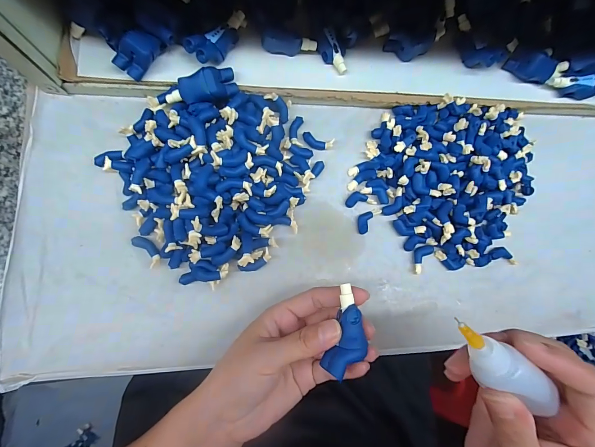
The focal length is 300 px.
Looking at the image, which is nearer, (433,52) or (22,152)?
(22,152)

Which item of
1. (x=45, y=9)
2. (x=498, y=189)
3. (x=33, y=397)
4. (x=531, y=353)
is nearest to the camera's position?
(x=531, y=353)

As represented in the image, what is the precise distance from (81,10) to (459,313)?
1.309 feet

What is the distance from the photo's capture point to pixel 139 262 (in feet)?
0.807

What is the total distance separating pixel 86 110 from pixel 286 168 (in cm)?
17.5

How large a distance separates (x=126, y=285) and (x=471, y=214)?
30.5 cm

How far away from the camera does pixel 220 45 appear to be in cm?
24.6

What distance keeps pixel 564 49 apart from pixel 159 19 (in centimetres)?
37.2

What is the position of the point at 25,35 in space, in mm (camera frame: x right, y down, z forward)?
(-187, -129, 206)

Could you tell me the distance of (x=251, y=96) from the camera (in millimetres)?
257

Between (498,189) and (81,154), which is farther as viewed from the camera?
(498,189)

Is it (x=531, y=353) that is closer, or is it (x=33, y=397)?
(x=531, y=353)

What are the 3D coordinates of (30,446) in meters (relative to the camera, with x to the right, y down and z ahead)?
(-0.717, 0.599, 0.805)

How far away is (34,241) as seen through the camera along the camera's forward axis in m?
0.235

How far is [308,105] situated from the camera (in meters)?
0.285

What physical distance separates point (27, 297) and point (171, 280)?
106 millimetres

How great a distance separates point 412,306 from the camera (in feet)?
0.898

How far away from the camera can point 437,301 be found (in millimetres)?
277

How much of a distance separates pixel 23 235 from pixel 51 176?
0.050m

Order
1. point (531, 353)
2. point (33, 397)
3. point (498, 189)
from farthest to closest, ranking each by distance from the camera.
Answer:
point (33, 397)
point (498, 189)
point (531, 353)

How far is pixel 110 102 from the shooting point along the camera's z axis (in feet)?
0.853

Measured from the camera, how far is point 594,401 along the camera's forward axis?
146 millimetres

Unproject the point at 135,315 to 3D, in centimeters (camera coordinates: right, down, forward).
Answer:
(-13.1, 7.4, 24.2)
